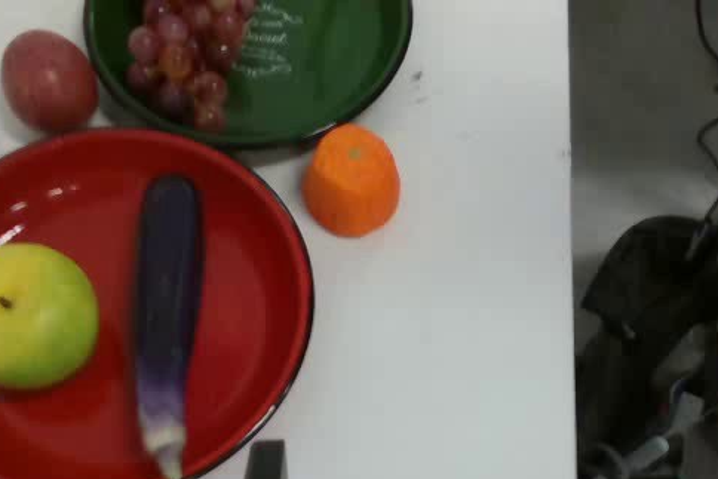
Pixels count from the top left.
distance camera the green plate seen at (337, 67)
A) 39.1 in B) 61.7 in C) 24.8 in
C

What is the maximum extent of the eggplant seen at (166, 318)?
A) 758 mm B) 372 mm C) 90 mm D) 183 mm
D

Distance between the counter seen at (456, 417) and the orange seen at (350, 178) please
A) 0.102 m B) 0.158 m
B

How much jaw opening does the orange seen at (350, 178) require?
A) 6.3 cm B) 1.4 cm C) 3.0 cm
A

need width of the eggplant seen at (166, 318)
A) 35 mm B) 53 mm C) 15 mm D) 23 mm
A

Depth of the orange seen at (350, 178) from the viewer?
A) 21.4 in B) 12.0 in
A

